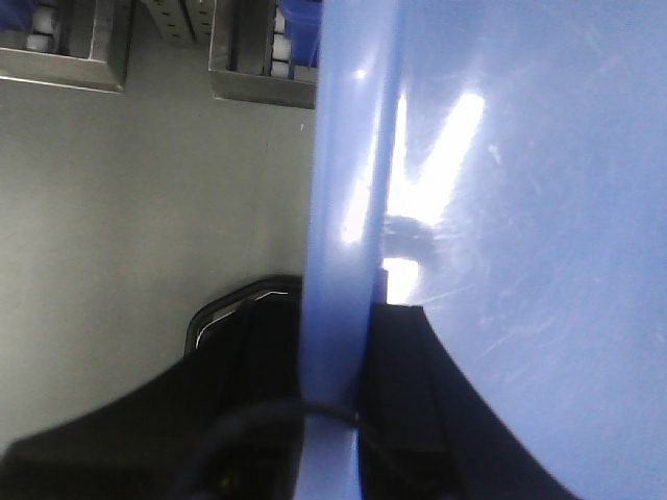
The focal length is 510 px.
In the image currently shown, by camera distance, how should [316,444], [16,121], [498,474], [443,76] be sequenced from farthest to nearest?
[16,121], [443,76], [316,444], [498,474]

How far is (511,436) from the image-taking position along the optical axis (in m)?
0.074

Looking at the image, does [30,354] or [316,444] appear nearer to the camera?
[316,444]

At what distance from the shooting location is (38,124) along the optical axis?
101.3cm

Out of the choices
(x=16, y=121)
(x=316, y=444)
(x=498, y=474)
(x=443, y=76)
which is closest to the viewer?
(x=498, y=474)

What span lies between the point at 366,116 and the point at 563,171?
0.468 ft

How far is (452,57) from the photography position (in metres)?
0.200

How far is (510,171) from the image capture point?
210 mm

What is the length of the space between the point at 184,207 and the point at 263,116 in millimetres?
269

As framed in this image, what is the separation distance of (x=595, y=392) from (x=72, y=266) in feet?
3.181

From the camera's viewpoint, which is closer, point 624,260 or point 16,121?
point 624,260

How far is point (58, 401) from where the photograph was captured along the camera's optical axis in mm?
1018

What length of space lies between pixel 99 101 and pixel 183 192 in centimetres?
22.5

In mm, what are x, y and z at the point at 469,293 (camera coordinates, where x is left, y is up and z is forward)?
(-62, -28, 217)

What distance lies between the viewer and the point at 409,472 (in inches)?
2.75

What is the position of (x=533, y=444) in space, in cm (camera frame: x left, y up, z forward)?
(-9.1, -9.4, 22.3)

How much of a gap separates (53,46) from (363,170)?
983 millimetres

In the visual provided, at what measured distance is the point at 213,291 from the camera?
1073 millimetres

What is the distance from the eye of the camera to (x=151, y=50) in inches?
40.99

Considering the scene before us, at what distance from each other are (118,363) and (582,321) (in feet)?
3.182

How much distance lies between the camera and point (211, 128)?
1.071 m

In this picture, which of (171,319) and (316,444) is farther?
(171,319)

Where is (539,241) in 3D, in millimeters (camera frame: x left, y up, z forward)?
(-90, -6, 215)
